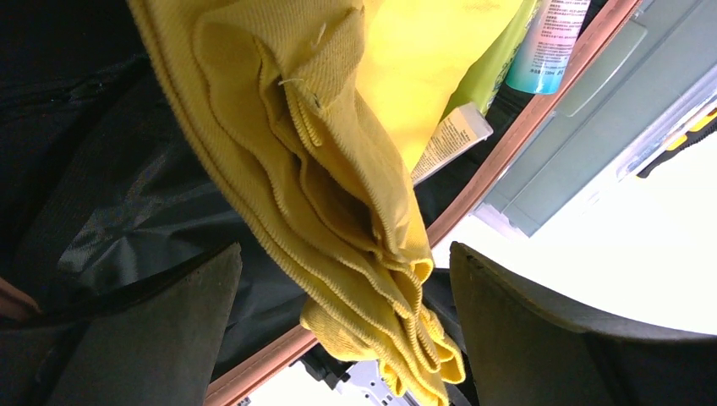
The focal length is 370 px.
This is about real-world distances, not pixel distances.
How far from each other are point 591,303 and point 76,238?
2.231ft

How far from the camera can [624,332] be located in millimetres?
61

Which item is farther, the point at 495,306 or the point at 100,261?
the point at 100,261

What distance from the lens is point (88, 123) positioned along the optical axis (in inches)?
6.51

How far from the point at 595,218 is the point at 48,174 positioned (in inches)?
25.09

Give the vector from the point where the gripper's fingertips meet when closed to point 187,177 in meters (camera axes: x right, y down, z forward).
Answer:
(-0.099, -0.035, 0.074)

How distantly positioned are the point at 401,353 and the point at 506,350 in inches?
2.01

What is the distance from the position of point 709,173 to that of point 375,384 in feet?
1.733

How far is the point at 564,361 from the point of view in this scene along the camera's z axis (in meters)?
0.066

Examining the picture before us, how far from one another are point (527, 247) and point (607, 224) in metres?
0.180

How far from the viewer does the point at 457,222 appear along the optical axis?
457 mm

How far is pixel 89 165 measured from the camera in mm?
176

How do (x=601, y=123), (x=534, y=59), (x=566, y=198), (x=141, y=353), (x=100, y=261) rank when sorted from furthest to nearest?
1. (x=566, y=198)
2. (x=601, y=123)
3. (x=534, y=59)
4. (x=100, y=261)
5. (x=141, y=353)

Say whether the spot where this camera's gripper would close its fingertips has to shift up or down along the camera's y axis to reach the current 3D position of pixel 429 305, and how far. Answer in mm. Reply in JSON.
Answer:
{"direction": "down", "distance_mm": 34}

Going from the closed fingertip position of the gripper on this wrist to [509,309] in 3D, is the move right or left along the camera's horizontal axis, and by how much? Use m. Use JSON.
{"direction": "right", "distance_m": 0.044}

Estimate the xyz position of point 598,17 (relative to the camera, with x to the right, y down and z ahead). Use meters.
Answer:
(0.214, -0.167, 0.320)

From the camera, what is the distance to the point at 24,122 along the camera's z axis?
14.5 cm

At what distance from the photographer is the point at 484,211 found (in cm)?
48.1

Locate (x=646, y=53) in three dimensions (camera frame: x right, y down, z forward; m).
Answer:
(0.263, -0.138, 0.328)

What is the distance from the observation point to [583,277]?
0.588 meters

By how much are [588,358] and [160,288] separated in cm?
9.4

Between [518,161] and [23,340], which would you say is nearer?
[23,340]

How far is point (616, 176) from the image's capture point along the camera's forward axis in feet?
1.298

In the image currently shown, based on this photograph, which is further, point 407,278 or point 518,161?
point 518,161

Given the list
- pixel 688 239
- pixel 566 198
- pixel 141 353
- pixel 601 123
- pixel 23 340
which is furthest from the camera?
pixel 688 239

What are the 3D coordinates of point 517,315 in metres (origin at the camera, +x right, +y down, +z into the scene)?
(0.038, 0.026, 0.086)

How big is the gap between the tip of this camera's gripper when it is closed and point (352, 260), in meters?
0.024
